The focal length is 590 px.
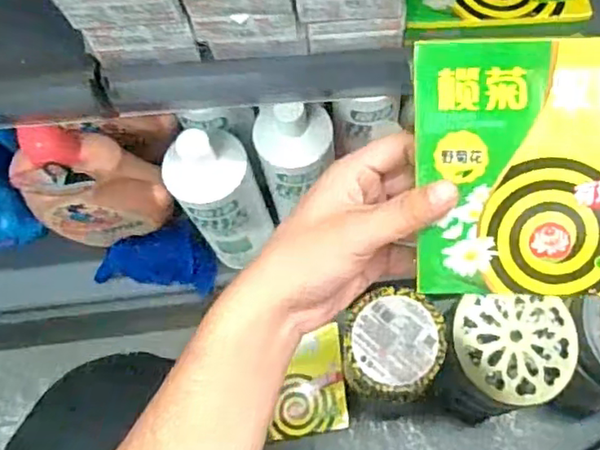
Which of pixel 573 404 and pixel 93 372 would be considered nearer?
pixel 93 372

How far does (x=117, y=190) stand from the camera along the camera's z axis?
0.652m

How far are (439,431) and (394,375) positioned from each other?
269mm

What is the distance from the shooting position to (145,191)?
2.235 ft

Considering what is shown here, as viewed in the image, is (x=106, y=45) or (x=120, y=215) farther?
(x=120, y=215)

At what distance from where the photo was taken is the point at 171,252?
76.8 cm

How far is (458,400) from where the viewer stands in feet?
2.701

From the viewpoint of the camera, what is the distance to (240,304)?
321 mm

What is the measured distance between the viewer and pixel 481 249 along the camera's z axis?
0.313 metres

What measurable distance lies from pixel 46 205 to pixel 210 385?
0.407m

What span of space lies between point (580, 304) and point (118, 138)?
21.22 inches

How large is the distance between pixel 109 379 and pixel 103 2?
0.795 ft

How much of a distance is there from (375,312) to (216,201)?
20.5 cm

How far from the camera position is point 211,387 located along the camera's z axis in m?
0.321

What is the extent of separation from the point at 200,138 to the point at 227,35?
127 millimetres

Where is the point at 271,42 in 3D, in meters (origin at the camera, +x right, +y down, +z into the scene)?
(-0.019, -0.131, 0.418)

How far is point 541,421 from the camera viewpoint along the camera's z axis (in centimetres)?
80.5

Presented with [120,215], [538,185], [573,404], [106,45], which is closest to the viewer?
[538,185]

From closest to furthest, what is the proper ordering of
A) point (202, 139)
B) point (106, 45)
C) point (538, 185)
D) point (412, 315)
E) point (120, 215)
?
point (538, 185)
point (106, 45)
point (202, 139)
point (412, 315)
point (120, 215)

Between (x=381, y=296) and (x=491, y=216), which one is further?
(x=381, y=296)

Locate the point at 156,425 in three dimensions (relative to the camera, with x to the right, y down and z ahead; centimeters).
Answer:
(-6.7, 9.6, 32.1)

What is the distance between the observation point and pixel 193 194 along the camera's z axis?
550 millimetres

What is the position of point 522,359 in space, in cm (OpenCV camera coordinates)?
(24.5, 14.6, 64.0)
